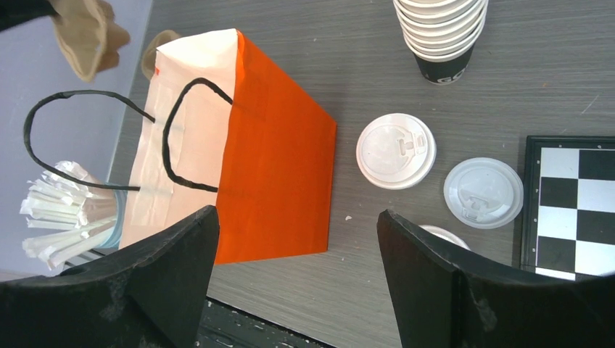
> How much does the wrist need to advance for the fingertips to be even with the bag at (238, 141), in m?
0.122 m
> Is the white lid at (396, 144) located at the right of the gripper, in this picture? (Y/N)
Y
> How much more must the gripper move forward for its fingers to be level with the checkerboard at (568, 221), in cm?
10.8 cm
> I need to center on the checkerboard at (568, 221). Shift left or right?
Right
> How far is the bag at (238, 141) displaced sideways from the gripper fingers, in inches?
2.2 in to the left
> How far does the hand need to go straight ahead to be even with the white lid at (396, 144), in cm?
17.6 cm
